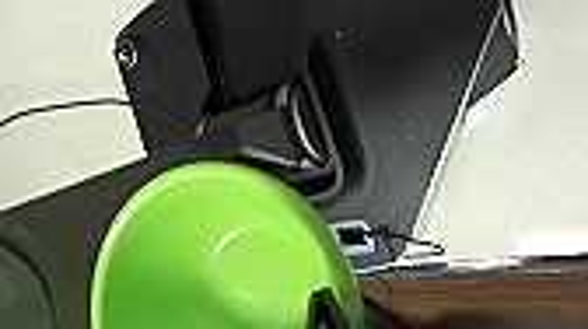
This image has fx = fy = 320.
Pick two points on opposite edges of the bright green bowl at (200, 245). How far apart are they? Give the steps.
Real size ~ 12.1 cm
Edges: (103, 245), (337, 245)
Size in the image = 337 - 103 = 234 px
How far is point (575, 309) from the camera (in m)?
0.66
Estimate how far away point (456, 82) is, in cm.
37.5
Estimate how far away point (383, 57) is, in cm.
40.6
